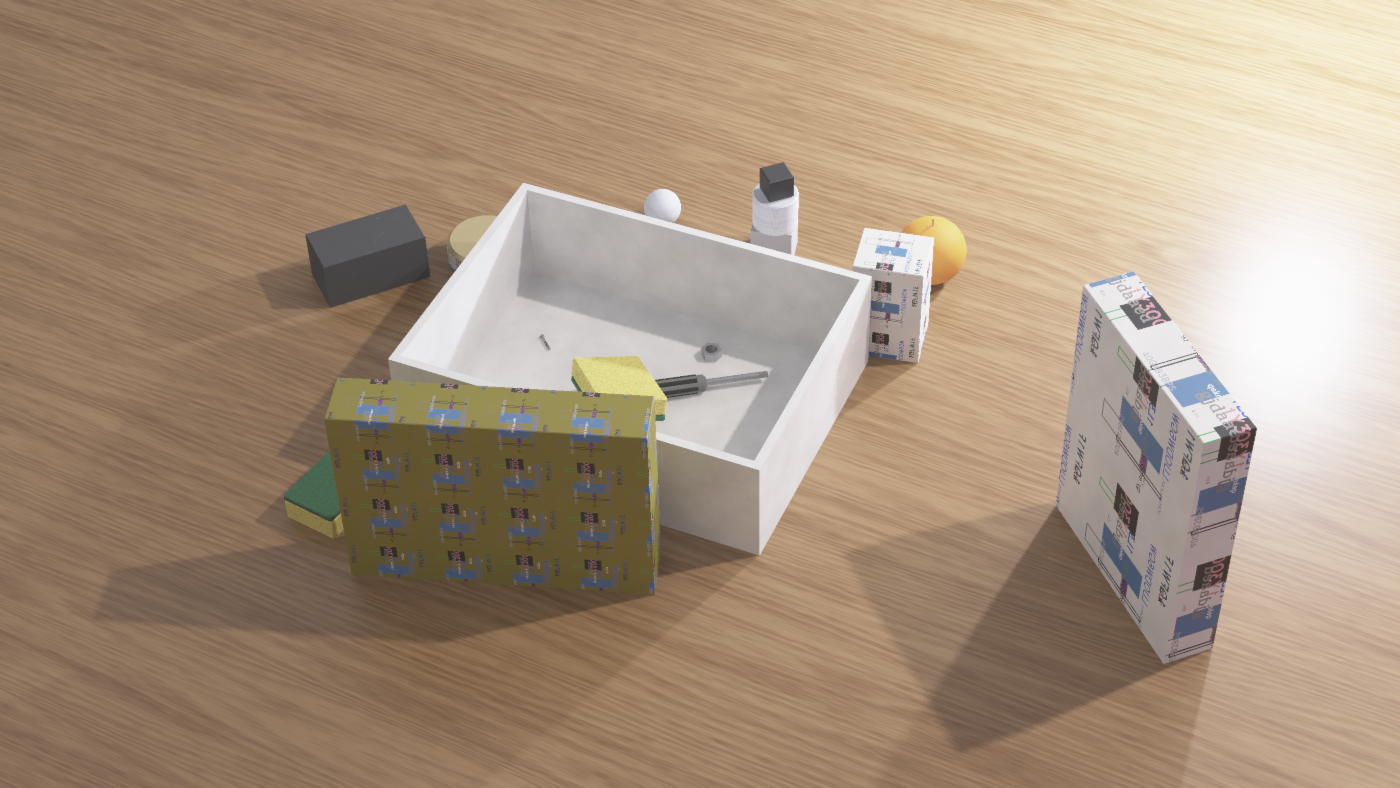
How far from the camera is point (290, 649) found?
2.277 meters

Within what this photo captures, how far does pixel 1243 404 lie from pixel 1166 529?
380mm

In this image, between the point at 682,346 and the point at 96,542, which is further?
the point at 682,346

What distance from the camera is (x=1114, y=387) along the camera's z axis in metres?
2.184

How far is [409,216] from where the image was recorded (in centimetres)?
264.2

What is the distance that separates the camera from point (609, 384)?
2.424m

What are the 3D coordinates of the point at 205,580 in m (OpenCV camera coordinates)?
(-0.482, 0.182, 2.342)

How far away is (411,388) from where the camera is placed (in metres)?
2.221

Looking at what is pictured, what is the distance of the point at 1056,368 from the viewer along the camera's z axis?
8.321 ft

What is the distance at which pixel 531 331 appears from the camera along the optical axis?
8.490ft

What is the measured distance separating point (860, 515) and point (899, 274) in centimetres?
25.9

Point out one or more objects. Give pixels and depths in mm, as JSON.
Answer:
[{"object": "box", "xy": [368, 255], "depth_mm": 2600}]

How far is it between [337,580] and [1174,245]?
39.59 inches

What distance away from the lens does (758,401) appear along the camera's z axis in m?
2.504

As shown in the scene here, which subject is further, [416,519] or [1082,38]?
[1082,38]

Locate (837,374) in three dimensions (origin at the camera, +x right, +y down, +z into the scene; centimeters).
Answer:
(14.0, -2.0, 244.4)

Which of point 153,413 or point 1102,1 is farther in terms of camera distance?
point 1102,1

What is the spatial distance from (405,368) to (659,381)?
27.5 cm
